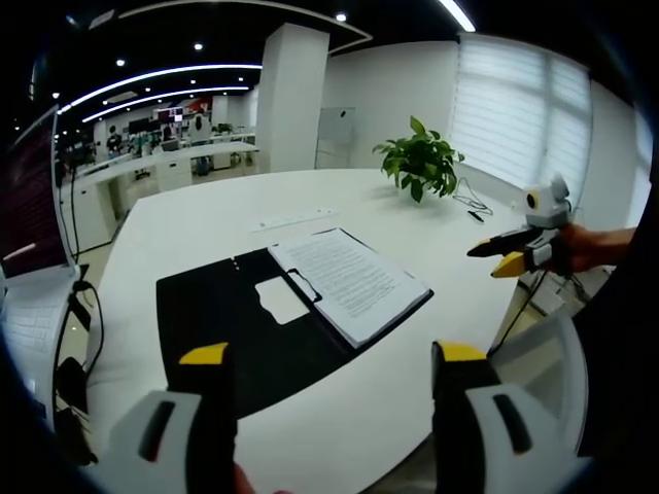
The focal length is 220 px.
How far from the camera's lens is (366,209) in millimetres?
774

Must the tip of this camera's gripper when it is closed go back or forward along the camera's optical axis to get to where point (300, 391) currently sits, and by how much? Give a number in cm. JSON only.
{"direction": "forward", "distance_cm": 11.3}

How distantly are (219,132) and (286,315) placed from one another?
5.883 m

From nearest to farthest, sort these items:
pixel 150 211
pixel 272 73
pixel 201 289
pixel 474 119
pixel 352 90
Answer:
pixel 201 289 → pixel 150 211 → pixel 474 119 → pixel 272 73 → pixel 352 90

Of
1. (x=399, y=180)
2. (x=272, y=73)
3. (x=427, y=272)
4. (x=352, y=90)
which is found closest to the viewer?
(x=427, y=272)

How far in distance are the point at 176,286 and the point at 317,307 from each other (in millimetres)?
283

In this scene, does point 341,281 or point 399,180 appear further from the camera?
point 399,180

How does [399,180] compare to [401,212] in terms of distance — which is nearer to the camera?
[401,212]

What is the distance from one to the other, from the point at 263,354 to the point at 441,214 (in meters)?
0.873

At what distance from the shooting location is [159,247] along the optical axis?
43.7 centimetres

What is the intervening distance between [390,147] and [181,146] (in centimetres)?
389.7

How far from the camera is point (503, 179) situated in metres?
1.698

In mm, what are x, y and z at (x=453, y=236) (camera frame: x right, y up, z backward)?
(425, 38, -677)

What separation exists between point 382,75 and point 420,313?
3309 millimetres

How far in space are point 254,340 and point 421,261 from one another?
0.422 meters

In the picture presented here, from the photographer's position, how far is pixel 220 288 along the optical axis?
36.1cm

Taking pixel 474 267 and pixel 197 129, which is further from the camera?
pixel 197 129

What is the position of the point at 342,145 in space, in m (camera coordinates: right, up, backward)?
(0.166, 1.672, -3.302)

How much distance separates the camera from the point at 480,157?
1.830 m

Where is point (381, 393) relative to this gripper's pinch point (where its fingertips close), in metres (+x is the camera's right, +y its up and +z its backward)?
(0.061, -0.134, -0.117)

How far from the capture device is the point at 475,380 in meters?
0.060

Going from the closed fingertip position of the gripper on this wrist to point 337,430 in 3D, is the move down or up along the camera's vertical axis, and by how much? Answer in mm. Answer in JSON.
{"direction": "down", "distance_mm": 156}

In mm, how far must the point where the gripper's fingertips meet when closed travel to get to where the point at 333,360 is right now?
188

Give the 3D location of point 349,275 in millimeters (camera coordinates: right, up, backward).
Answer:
(34, -55, -423)

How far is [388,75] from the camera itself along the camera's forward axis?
2280 mm

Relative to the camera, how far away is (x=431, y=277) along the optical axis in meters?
0.462

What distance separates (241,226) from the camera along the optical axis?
22.38 inches
